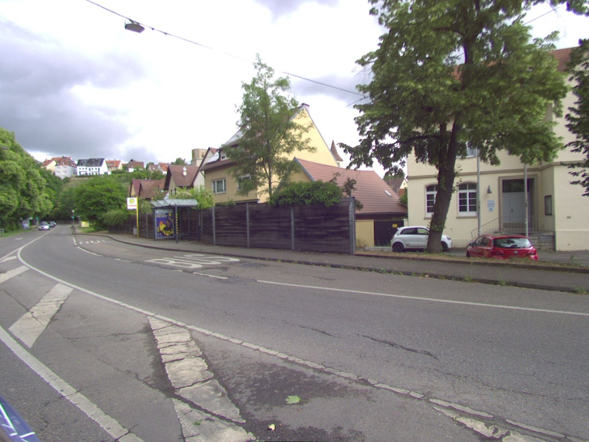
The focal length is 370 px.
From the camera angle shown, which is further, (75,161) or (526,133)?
(75,161)

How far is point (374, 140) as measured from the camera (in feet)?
49.8

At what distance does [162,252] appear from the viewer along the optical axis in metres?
19.2

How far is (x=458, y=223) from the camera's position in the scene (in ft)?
78.3

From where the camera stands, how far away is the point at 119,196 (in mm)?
48399

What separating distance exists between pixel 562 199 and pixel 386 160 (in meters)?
11.7

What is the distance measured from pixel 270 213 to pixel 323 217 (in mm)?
3125

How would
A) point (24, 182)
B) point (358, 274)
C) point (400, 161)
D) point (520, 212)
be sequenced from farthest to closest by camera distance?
point (24, 182) > point (520, 212) > point (400, 161) > point (358, 274)

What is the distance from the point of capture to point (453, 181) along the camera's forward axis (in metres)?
13.1

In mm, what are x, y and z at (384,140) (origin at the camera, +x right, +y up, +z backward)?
(3801, 3311, -15593)

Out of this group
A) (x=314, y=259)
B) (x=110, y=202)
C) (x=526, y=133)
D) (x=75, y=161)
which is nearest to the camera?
(x=314, y=259)

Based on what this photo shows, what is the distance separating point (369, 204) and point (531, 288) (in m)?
24.1

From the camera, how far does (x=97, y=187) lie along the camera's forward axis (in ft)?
158

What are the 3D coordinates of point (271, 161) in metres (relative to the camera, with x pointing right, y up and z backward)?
(-1.01, 2.48, -15.86)

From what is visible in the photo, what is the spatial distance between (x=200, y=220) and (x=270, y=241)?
28.1 ft

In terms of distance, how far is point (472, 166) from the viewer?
926 inches

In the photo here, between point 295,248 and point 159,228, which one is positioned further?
point 159,228

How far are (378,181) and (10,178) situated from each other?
156ft

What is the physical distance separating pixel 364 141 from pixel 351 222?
3.64 meters

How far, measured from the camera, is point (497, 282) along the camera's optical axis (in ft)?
26.6

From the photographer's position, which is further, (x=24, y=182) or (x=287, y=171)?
(x=24, y=182)

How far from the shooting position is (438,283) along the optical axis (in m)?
8.48

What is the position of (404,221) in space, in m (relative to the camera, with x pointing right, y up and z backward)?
(9.19, -0.04, -30.97)
